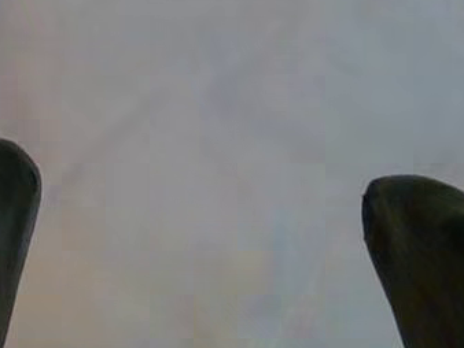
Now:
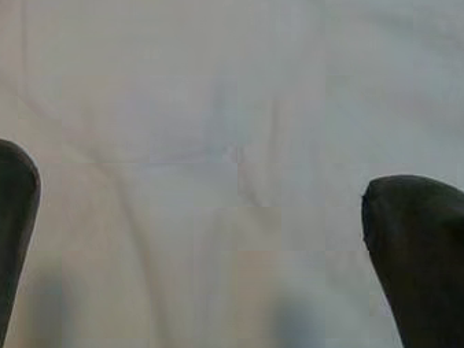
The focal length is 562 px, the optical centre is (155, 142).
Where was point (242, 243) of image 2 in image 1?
out of view
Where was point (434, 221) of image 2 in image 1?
on the gripper
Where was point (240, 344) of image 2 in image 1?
out of view
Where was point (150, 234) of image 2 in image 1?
out of view
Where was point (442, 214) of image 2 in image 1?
on the gripper
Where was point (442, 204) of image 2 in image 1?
on the gripper
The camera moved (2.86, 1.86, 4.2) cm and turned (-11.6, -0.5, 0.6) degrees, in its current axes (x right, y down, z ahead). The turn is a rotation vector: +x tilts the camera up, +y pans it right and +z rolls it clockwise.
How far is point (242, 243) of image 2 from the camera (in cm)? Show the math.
Same point in image 1: out of view, so can't triangulate
Estimated depth: about 17.9 cm
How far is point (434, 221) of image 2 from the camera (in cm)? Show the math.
Same point in image 1: it moves with the camera, so can't triangulate
Estimated depth: about 8.0 cm
